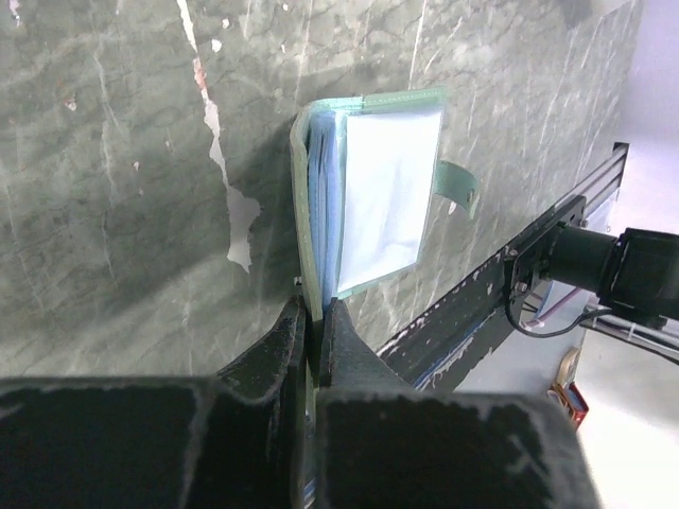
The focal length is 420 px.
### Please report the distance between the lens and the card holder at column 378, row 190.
about 8 inches

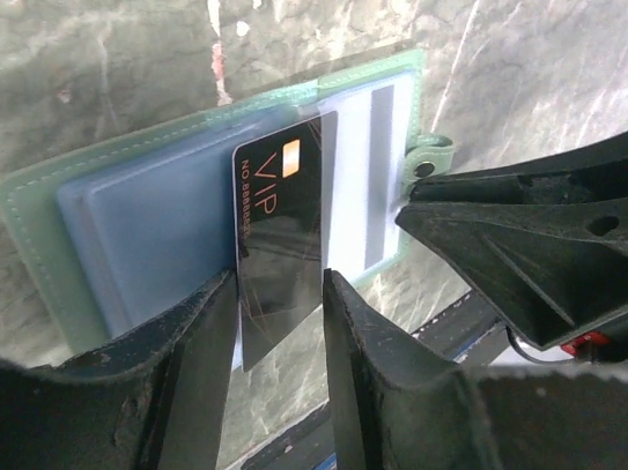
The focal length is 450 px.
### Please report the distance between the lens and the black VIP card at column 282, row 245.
about 6 inches

